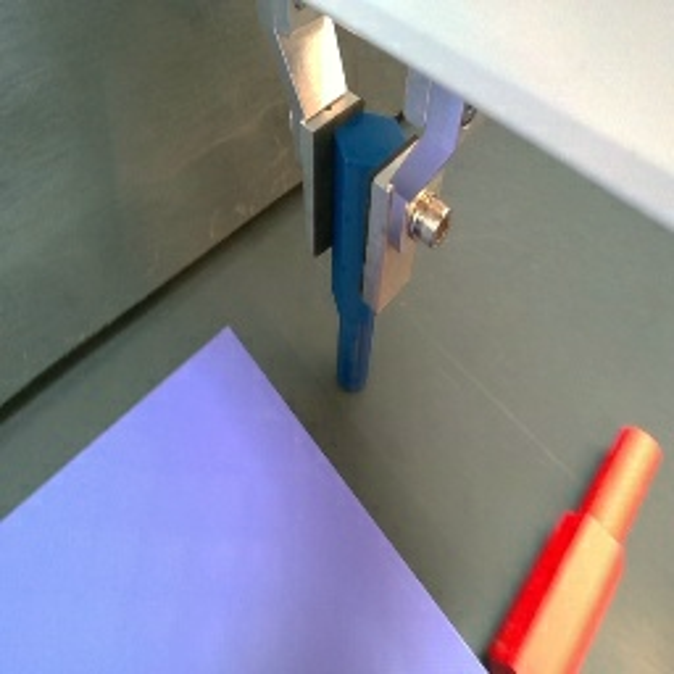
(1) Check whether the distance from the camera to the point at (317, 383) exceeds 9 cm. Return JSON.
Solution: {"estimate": true}
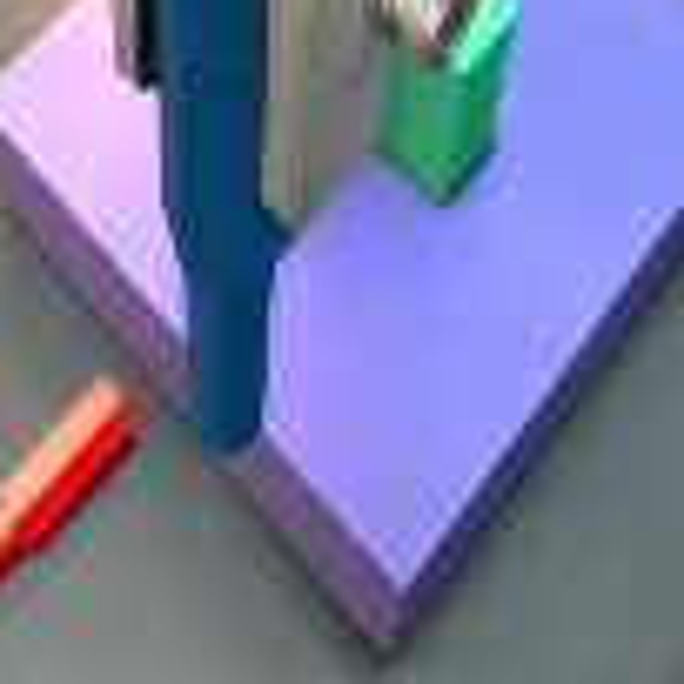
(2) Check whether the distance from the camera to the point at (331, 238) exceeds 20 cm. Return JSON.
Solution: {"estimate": true}
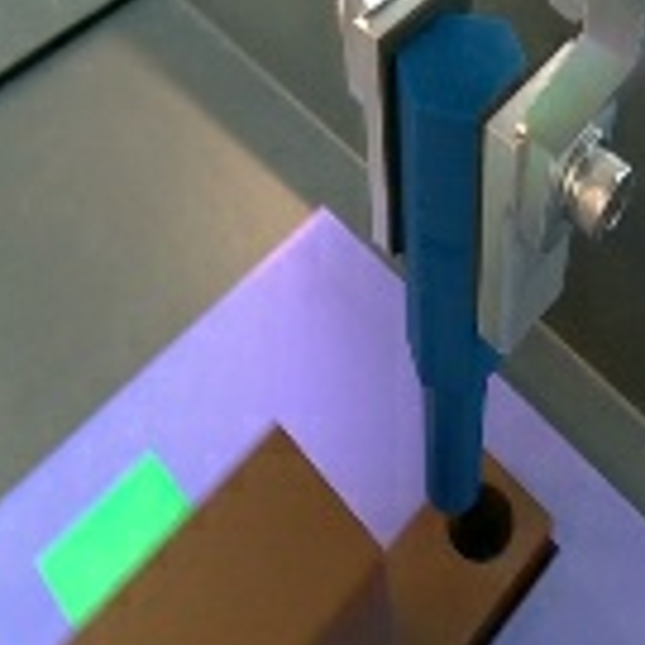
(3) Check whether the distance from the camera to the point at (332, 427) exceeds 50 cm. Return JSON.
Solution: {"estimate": false}
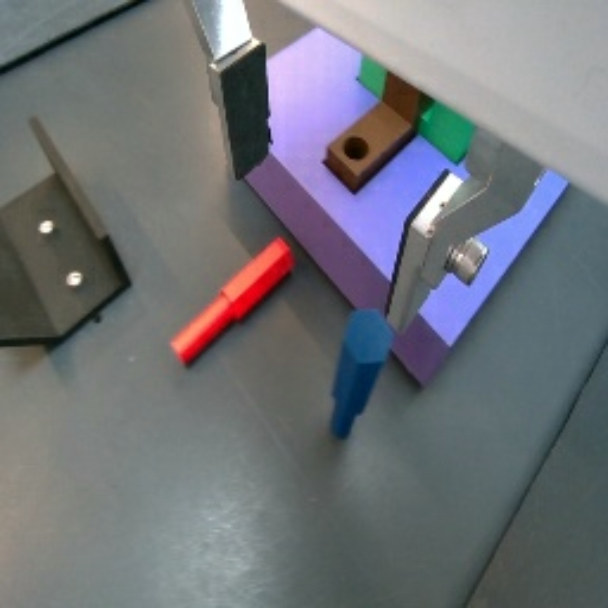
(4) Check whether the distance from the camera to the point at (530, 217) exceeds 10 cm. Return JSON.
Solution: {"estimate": true}
